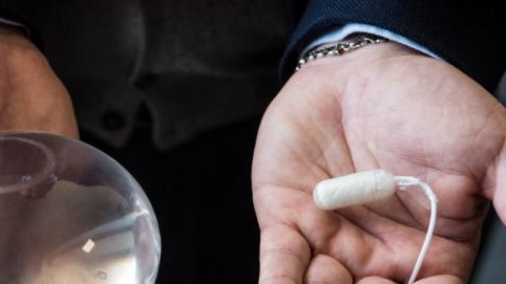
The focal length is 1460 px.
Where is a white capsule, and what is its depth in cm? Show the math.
Position in the image: (354, 190)
Endpoints: (312, 197), (396, 181)
Size in the image = √((396 - 312)² + (197 - 181)²) = 86 px
Physical size ≈ 3.3 cm
Depth = focal length · physical size / size in the image = 1460 · 3.3 / 86 = 56.0 cm
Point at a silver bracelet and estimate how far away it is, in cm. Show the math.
Position in the image: (340, 47)
Endpoints: (295, 66), (389, 40)
Size in the image = √((389 - 295)² + (66 - 40)²) = 98 px
Physical size ≈ 4.1 cm
Depth = focal length · physical size / size in the image = 1460 · 4.1 / 98 = 61.1 cm
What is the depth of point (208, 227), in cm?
68.1
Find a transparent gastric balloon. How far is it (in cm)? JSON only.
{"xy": [9, 250], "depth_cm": 51.4}
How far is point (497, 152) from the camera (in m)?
0.544
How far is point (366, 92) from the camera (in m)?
0.581
